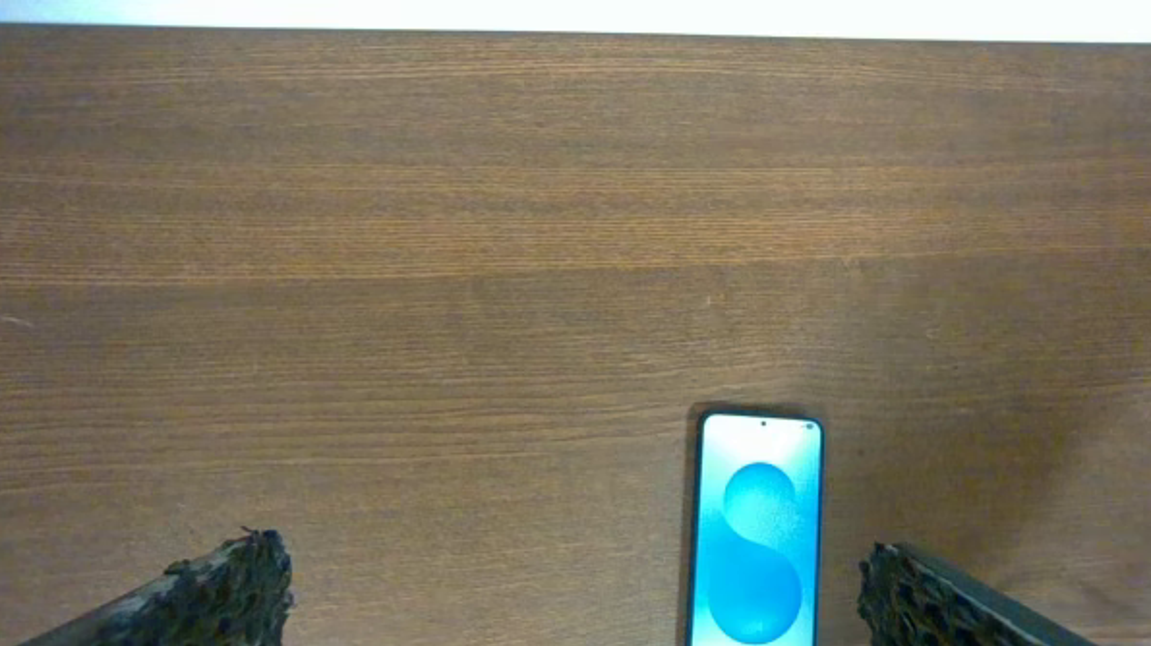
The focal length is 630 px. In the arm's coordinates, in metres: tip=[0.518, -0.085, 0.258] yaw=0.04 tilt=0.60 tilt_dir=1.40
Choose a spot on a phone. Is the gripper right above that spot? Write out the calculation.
Phone: at (751, 637)
Spot straight below the gripper: (519, 466)
Offset right in the image ≈ 0.134 m
Offset up in the image ≈ -0.097 m
Image right, in the arm's axes = (cos(yaw), sin(yaw)) = (cos(0.04), sin(0.04)) = (0.999, 0.040)
Image up, in the arm's axes = (-sin(yaw), cos(yaw)) = (-0.040, 0.999)
Move = offset right × image right + offset up × image up = 0.134 × (0.999, 0.040) + (-0.097) × (-0.040, 0.999) = (0.138, -0.092) m
Goal = tip + move = (0.518, -0.085) + (0.138, -0.092) = (0.656, -0.177) m
Distance to move = √(0.138² + (-0.092)²) = 0.166 m
Lined up (within 0.02 m)? 0.166 ≥ 0.02, so no
